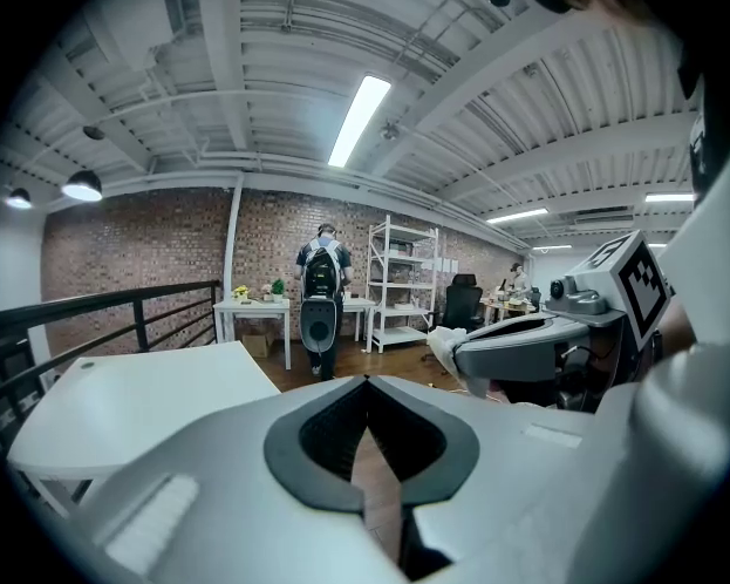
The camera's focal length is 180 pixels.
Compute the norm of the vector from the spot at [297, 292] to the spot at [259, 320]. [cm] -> approximately 70 cm
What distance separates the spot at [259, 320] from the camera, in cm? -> approximately 238 cm
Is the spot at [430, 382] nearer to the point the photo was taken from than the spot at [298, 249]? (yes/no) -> yes
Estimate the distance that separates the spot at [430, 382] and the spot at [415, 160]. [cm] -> approximately 313 cm
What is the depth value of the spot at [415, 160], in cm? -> approximately 233 cm
